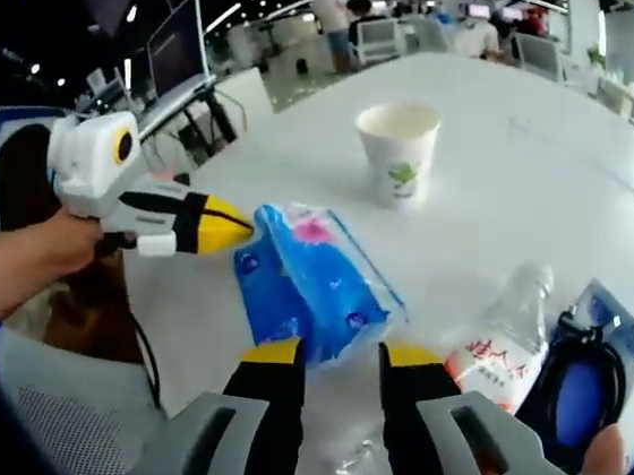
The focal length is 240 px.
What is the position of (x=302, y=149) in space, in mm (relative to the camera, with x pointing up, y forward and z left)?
(130, 342, 23)

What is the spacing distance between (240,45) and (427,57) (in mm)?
4420

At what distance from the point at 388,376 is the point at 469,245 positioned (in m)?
0.142

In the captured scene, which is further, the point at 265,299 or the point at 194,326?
the point at 194,326

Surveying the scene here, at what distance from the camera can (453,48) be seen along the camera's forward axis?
4.417ft

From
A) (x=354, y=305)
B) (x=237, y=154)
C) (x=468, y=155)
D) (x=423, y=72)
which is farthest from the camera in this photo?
(x=423, y=72)

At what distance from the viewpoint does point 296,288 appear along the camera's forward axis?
0.149 meters

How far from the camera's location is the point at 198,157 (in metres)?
1.792

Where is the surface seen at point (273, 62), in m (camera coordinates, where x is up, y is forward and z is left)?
(3.366, 3.708, 0.928)

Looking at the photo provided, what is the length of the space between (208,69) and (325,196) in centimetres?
47.1

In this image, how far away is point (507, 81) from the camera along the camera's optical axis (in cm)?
38.8

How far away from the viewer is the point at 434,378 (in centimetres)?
6.8

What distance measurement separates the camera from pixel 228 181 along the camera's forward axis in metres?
0.350

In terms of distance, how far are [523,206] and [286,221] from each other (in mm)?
229

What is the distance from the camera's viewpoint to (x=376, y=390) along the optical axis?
0.420ft

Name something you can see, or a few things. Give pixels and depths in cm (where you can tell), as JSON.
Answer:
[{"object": "blue plastic packet", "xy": [311, 275], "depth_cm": 15.5}, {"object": "white round table", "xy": [515, 186], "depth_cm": 19.0}, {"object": "clear plastic bottle", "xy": [504, 338]}, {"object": "black cable", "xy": [589, 377]}, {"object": "paper cup", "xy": [399, 145], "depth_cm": 16.1}]

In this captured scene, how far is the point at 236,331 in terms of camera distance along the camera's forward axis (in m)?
0.185

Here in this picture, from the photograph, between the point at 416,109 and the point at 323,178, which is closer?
the point at 416,109
